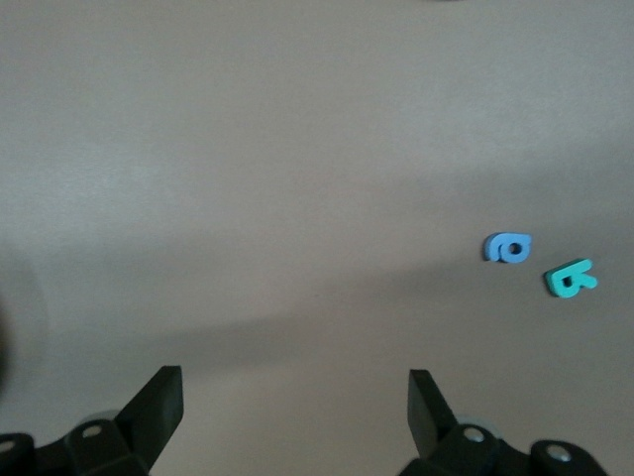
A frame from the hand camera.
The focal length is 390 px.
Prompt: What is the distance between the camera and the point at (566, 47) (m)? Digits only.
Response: 0.292

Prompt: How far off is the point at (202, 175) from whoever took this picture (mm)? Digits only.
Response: 294

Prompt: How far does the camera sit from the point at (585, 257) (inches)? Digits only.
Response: 12.4

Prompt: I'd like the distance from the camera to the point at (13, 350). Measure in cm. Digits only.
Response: 31.0

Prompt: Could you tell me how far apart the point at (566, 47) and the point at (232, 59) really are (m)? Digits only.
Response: 0.255

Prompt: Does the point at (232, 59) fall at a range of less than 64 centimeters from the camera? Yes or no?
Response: Yes

